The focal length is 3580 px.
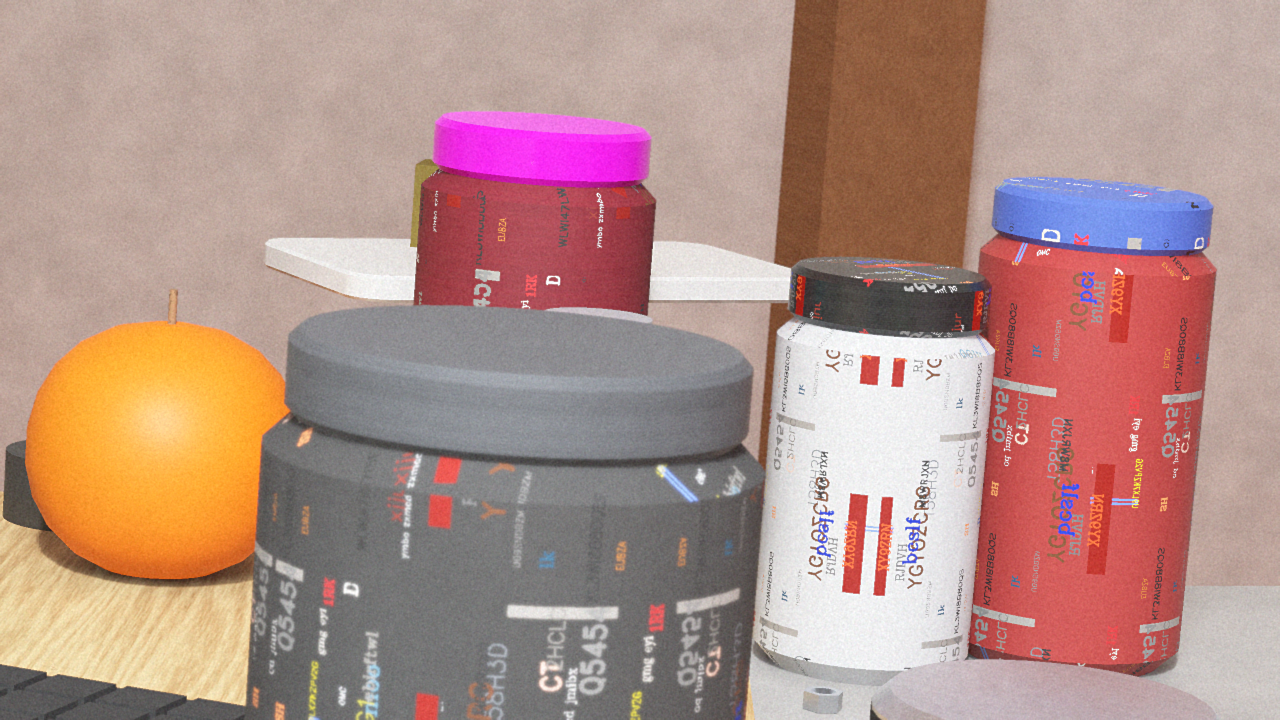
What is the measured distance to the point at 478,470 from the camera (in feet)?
1.897

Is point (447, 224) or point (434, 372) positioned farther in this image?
point (447, 224)

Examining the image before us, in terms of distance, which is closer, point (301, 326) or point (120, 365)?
point (301, 326)

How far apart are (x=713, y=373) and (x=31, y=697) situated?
30.6 cm

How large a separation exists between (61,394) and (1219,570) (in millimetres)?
2576

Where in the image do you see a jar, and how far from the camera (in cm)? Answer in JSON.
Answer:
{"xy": [1091, 421], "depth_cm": 100.4}

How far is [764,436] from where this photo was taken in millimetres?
2936

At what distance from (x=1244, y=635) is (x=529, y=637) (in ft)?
1.825

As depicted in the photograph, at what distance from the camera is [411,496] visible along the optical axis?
57.7 cm

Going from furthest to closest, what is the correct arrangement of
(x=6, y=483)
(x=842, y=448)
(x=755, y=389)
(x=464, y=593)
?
(x=755, y=389)
(x=6, y=483)
(x=842, y=448)
(x=464, y=593)

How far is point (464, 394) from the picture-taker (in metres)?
0.576

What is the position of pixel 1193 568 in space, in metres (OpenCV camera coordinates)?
(0.541, 0.204, 3.501)

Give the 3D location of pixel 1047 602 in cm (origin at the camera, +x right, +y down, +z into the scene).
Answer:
(11.5, 6.9, 101.3)

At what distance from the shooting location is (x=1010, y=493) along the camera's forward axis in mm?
1015

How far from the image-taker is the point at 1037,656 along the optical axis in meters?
1.016

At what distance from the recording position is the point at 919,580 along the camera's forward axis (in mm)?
987

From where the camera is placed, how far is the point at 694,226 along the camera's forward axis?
3.553 meters

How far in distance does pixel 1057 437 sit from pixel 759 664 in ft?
0.346
